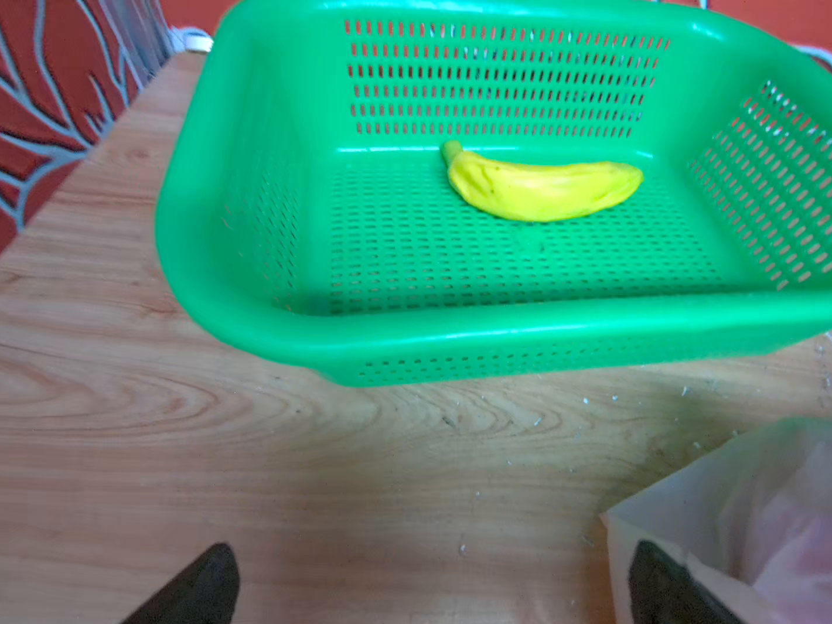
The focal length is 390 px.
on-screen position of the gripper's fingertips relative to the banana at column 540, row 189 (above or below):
below
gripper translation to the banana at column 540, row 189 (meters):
right 0.079, up 0.052, forward 0.222
